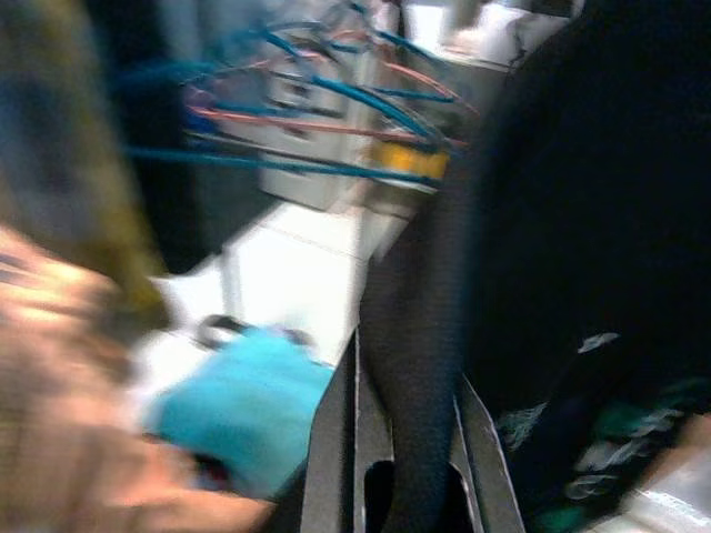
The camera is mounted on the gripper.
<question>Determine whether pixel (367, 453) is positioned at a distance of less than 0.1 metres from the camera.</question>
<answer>Yes</answer>
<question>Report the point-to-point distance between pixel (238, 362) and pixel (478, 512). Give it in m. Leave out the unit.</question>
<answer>0.857</answer>
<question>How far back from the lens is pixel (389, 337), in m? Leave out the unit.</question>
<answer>0.080</answer>
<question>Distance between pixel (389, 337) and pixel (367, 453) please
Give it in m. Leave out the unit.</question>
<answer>0.021</answer>
